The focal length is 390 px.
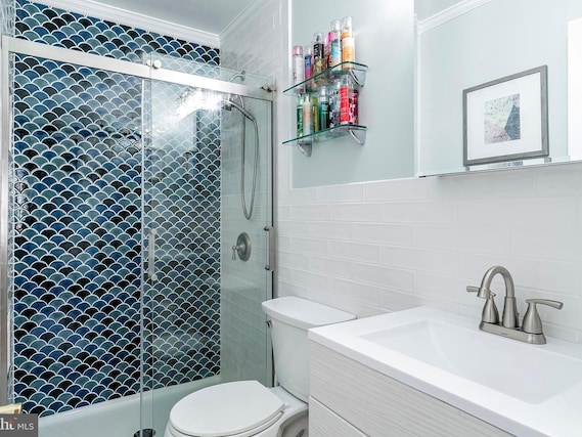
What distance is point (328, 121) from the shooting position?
1.73 meters

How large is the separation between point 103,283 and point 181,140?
1.12m

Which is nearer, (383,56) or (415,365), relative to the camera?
(415,365)

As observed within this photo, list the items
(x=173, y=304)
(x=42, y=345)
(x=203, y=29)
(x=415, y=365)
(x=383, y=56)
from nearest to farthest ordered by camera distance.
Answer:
(x=415, y=365)
(x=383, y=56)
(x=173, y=304)
(x=42, y=345)
(x=203, y=29)

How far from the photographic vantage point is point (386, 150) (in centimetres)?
152

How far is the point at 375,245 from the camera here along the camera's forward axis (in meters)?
1.54

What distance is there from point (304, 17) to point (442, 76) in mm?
1022

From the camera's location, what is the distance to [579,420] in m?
0.62

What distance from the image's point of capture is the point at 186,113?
194 centimetres

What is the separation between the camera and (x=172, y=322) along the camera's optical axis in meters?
1.91

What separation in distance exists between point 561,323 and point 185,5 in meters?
2.55

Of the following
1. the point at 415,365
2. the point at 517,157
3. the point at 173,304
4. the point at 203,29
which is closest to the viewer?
the point at 415,365

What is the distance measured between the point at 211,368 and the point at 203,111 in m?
1.33

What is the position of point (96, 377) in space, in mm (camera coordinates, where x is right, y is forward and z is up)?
(-1186, 2404, -968)

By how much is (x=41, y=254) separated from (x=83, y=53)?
3.78 feet

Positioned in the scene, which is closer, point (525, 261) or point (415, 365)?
point (415, 365)

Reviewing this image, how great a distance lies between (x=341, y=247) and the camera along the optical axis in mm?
1731

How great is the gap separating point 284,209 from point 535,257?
1.32 metres

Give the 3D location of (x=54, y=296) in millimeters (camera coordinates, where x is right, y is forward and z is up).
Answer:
(-1371, 2286, -451)

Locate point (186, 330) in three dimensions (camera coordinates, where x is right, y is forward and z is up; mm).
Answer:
(-519, 1955, -555)

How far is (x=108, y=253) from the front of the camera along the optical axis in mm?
2446

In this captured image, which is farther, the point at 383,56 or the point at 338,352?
the point at 383,56

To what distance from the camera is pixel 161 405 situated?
1845 millimetres
